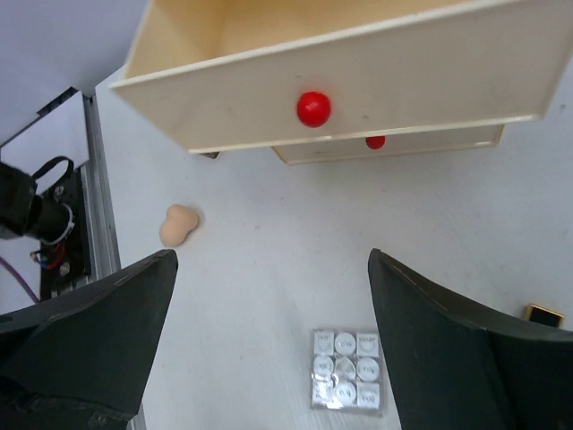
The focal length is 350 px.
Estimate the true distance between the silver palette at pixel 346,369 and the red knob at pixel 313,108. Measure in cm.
Approx. 24 centimeters
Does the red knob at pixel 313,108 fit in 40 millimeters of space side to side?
Yes
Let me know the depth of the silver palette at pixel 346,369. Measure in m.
Approx. 0.31 meters
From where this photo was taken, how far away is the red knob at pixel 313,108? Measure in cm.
Approx. 18 centimeters
